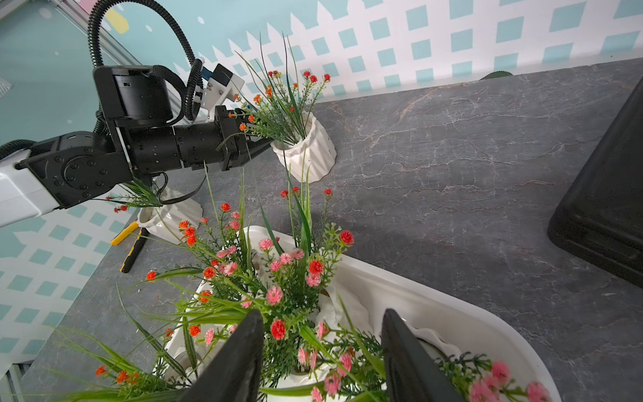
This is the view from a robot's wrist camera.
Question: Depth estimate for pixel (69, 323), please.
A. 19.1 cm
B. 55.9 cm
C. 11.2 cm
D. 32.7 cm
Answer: B

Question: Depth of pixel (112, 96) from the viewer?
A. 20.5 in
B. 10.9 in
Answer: B

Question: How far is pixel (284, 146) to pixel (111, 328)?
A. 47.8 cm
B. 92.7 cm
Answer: A

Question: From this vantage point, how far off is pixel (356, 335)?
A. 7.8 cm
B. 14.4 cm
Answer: B

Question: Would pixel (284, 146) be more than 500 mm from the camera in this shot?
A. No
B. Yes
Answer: A

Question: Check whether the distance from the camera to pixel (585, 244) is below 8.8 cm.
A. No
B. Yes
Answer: A

